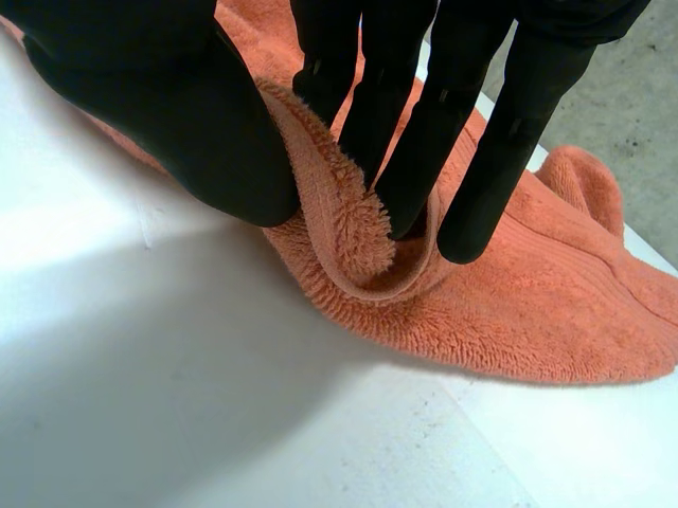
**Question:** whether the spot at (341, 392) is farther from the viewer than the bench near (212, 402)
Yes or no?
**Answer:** yes

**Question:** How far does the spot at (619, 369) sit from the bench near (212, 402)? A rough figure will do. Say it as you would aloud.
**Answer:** twenty-two centimetres

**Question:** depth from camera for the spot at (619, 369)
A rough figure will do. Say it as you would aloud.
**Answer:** twenty-three centimetres

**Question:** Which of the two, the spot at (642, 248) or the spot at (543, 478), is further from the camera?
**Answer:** the spot at (642, 248)

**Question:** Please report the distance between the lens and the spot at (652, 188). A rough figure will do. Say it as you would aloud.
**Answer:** fifty-five centimetres

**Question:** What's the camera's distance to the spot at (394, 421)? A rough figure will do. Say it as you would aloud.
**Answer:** fifteen centimetres

